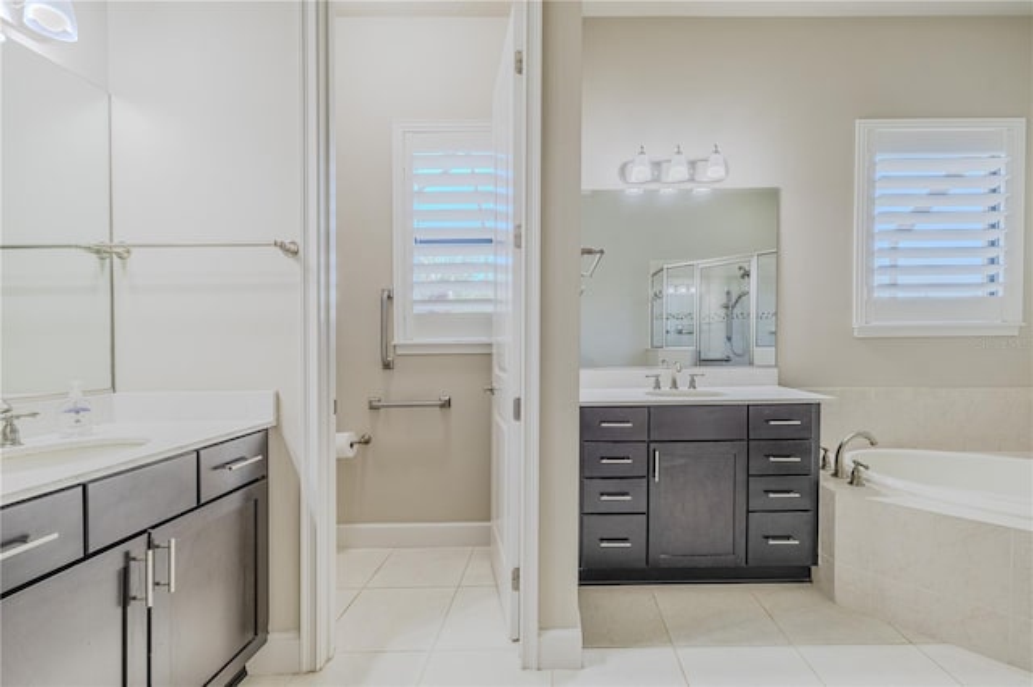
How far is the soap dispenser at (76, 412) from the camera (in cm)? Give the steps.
Edges: (76, 381), (76, 436)
Physical span ≈ 16.0 cm
Span in the image = 436 - 381 = 55 px
Focal length ≈ 530 px
Distance from the camera = focal length × physical span / span in the image = 530 × 16.0 / 55 = 154.2 cm
